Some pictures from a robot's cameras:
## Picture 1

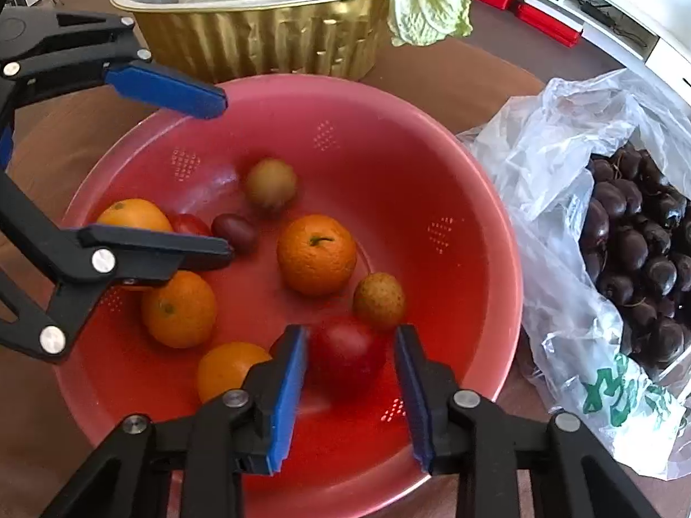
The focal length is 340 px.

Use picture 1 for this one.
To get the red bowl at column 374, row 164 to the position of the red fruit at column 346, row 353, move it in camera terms 0.014 metres to the left, 0.082 metres down and 0.044 metres back.
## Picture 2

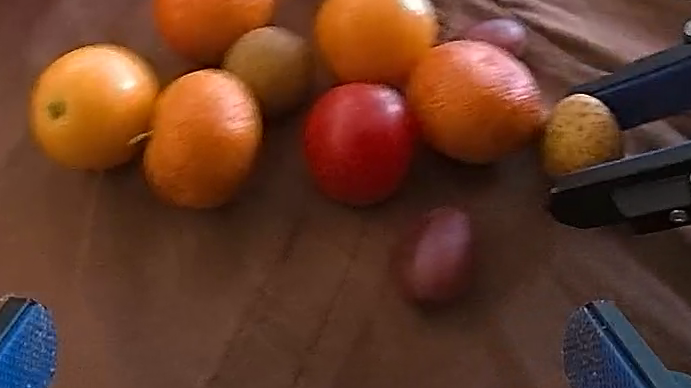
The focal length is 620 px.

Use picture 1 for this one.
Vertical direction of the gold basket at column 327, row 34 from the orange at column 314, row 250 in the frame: up
